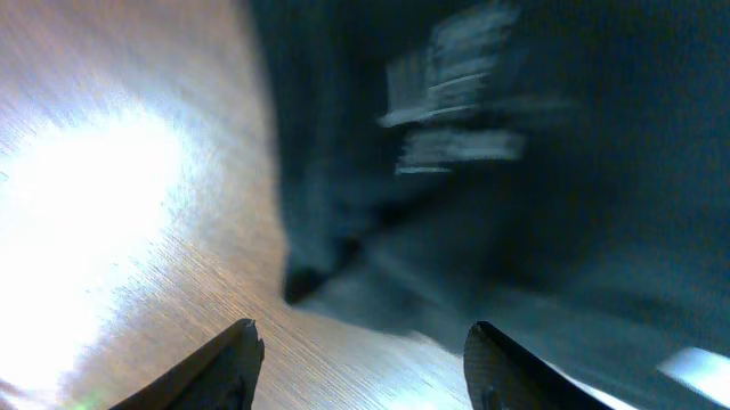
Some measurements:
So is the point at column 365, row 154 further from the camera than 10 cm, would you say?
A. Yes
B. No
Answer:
A.
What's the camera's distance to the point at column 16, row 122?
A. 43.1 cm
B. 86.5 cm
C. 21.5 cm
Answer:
C.
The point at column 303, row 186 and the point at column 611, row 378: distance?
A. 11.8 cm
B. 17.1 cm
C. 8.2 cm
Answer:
B.
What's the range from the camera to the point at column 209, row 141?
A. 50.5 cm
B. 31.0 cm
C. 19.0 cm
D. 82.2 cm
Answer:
C.
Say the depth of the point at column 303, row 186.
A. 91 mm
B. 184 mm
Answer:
B.
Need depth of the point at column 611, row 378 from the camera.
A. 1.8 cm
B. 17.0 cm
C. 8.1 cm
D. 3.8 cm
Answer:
B.
